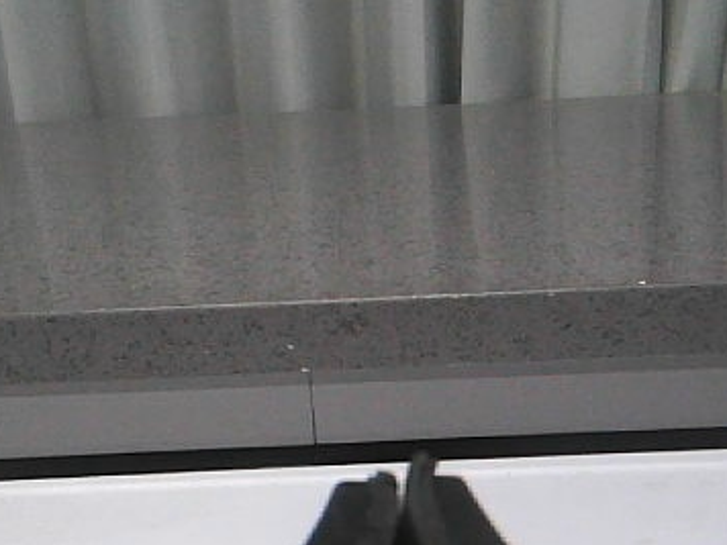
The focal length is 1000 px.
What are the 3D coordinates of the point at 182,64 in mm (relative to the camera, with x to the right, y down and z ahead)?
(-196, -226, 1107)

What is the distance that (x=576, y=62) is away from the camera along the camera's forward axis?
43.00 inches

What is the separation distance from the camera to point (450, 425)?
53.8 cm

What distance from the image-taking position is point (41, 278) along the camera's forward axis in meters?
0.576

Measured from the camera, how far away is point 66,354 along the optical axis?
52.1cm

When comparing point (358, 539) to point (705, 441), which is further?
point (705, 441)

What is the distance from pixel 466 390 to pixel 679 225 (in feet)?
0.579

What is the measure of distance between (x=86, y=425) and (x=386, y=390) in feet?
0.534

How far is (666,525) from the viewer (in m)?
0.465

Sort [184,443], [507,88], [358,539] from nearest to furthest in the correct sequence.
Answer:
[358,539], [184,443], [507,88]

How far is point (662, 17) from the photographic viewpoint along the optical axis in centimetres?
107.8

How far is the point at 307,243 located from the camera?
0.611 meters

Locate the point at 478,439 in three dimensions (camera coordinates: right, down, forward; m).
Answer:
(0.063, 0.092, 0.544)

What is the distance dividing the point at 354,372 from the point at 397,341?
3.0 centimetres

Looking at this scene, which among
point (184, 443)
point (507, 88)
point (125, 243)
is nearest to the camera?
point (184, 443)

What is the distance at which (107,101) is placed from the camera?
1141 millimetres

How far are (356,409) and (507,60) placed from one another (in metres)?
0.665

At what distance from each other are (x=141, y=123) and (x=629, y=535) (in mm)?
789

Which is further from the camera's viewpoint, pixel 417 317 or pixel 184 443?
pixel 184 443

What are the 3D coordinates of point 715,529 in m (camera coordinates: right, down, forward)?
(0.164, 0.120, 0.458)

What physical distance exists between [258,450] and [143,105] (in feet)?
2.170

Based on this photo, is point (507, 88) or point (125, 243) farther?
point (507, 88)

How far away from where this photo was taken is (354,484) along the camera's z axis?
0.124m
